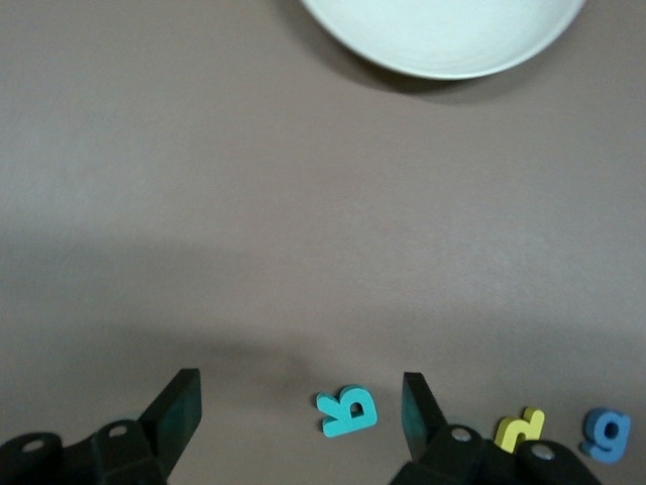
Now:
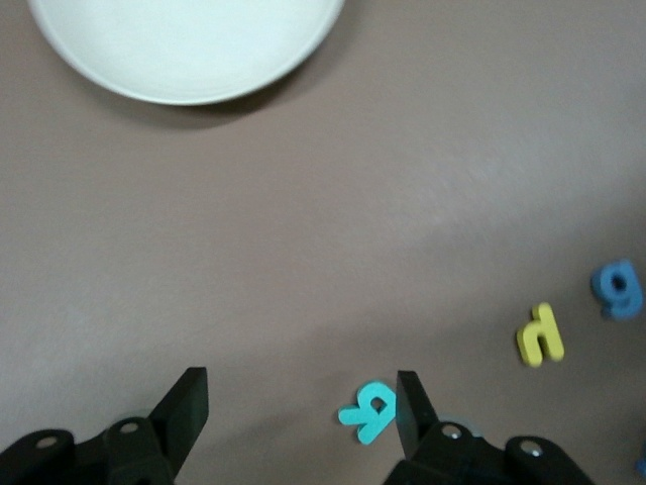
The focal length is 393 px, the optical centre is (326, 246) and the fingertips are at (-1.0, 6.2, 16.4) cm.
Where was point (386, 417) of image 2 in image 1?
[358, 424]
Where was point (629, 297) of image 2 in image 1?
[612, 447]
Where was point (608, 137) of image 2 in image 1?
out of view
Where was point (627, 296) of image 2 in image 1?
[611, 445]
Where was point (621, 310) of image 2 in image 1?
[599, 453]
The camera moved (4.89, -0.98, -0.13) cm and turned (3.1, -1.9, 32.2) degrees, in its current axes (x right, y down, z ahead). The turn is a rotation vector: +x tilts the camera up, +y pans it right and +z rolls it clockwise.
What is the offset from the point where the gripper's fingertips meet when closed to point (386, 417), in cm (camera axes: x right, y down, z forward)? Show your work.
Match in image 1: (358, 424)
Lens distortion: small
With the camera's turn undone = (358, 424) rotated by (-3.1, 1.9, -32.2) degrees = (470, 401)
Parallax in x = 470 − 386 = 84 px
Pixels from centre = 470 − 326 = 144 px
Depth = (focal length × move right − pixels from centre × move ahead) / parallax = (393 × 4.89 − 144 × (-0.13)) / 84 = (1921.77 − (-18.72)) / 84 = 1940.49 / 84 = 23.1 cm
Right of the camera = (x − centre x) × depth / focal length = (386 − 326) × 23.1 / 393 = 3.5 cm
Down from the camera = (y − centre y) × depth / focal length = (417 − 246) × 23.1 / 393 = 10.1 cm
Offset = (right, down, depth) − fingertips = (3.5, 10.1, 23.1) − (-1.0, 6.2, 16.4) = (4.5, 3.9, 6.7) cm
Would closing now pinch that exact spot? no
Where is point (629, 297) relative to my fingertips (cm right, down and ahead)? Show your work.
Match in image 1: (612, 447)
Lens distortion: small
With the camera's turn undone = (612, 447) rotated by (-3.1, 1.9, -32.2) degrees = (710, 281)
Parallax in x = 710 − 629 = 81 px
Pixels from centre = 710 − 326 = 384 px
Depth = (focal length × move right − pixels from centre × move ahead) / parallax = (393 × 4.89 − 384 × (-0.13)) / 81 = (1921.77 − (-49.92)) / 81 = 1971.69 / 81 = 24.3 cm
Right of the camera ≈ 19.0 cm
Down from the camera ≈ 3.2 cm
Offset = (right, down, depth) − fingertips = (19.0, 3.2, 24.3) − (-1.0, 6.2, 16.4) = (20.0, -3.0, 7.9) cm
Would closing now pinch that exact spot? no
